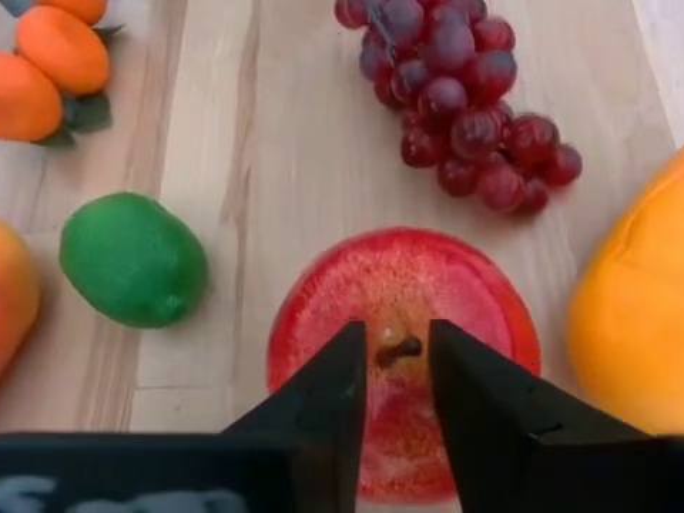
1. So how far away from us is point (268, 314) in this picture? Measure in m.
0.195 m
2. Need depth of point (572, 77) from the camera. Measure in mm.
206 mm
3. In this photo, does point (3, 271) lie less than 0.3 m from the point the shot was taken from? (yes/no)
Yes
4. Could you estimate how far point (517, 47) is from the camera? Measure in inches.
8.5 in
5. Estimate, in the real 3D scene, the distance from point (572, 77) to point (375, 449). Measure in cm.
18.7 cm
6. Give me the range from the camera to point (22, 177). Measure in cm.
25.1 cm
